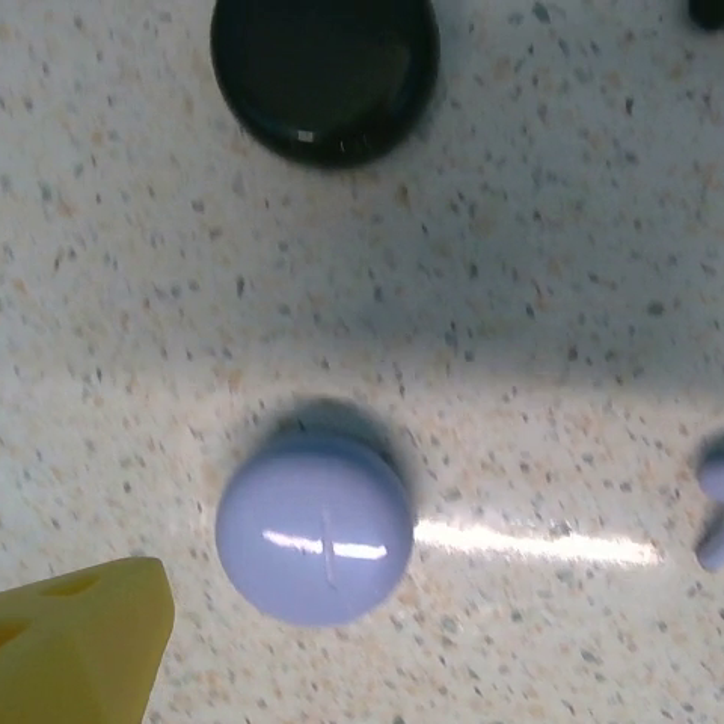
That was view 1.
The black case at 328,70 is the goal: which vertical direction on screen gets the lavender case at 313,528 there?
up

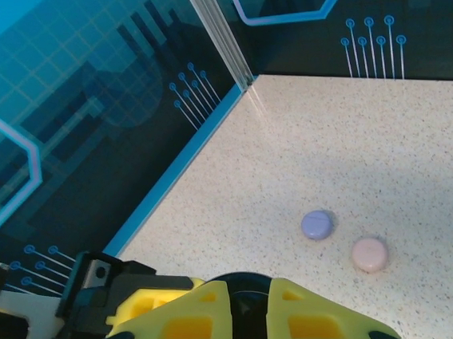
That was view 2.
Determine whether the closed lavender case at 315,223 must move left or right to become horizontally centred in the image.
left

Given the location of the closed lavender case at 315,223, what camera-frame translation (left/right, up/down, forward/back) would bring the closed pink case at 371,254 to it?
left: 6.2 centimeters, then up: 3.5 centimeters, then forward: 6.4 centimeters

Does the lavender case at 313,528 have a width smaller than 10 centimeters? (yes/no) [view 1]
yes

